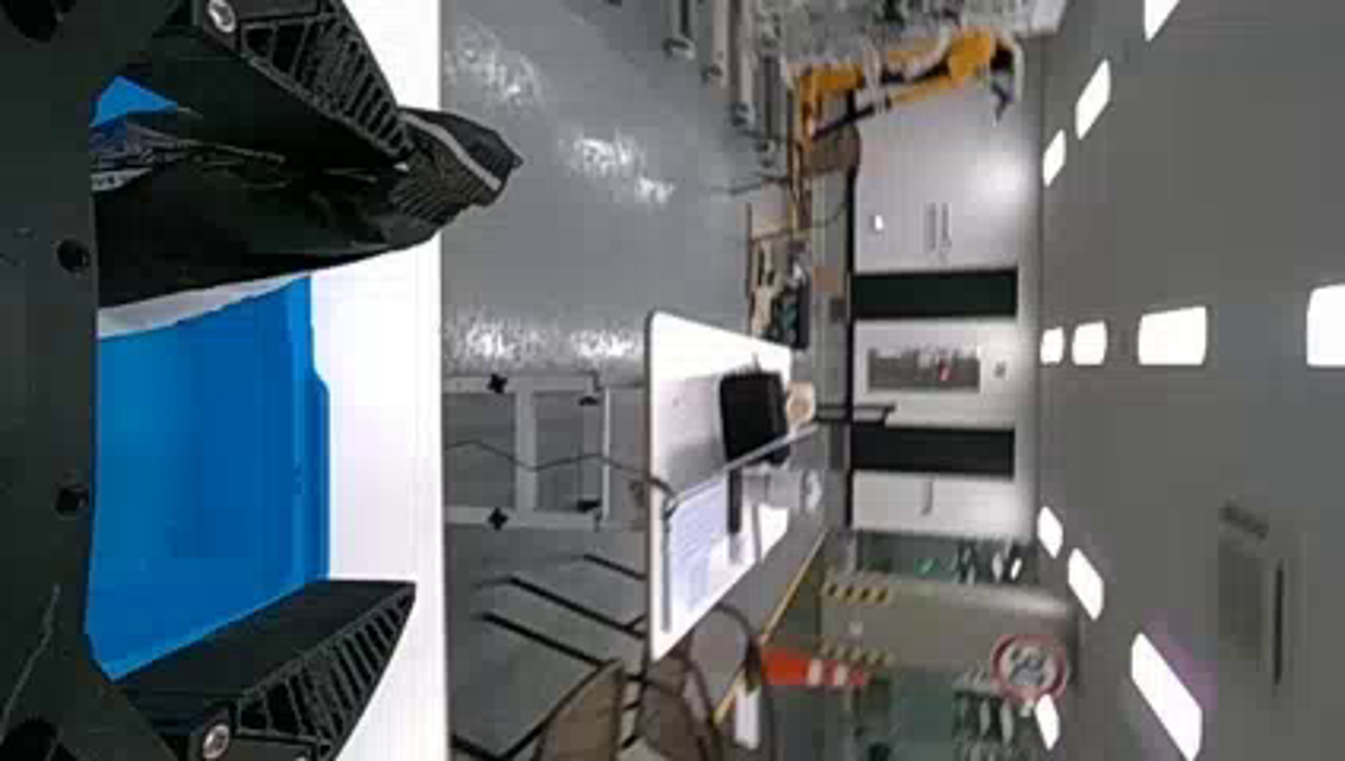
Question: Does the width of the red-rimmed round sign seen at (1029, 657) exceed 0.89 m?
Answer: no

Question: How far into the scene is the orange cone seen at (797, 670), counting from the camera in m?
Answer: 4.54 m

